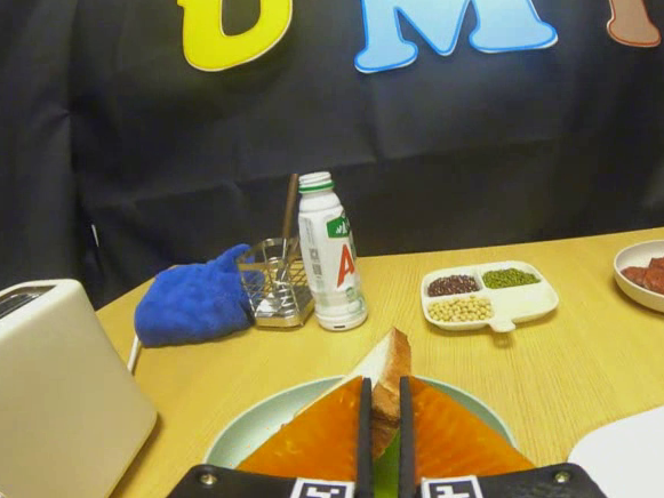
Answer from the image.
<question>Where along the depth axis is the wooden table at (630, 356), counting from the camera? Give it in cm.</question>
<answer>Approximately 24.9 centimetres.</answer>
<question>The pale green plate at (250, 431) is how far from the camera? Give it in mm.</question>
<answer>Approximately 242 millimetres.</answer>
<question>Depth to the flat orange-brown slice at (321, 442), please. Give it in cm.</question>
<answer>Approximately 9.9 centimetres.</answer>
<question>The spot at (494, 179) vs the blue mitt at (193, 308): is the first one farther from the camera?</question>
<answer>Yes.</answer>
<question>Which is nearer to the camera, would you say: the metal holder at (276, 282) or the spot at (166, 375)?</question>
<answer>The spot at (166, 375).</answer>
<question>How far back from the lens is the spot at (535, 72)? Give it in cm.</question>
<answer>Approximately 48.7 centimetres.</answer>
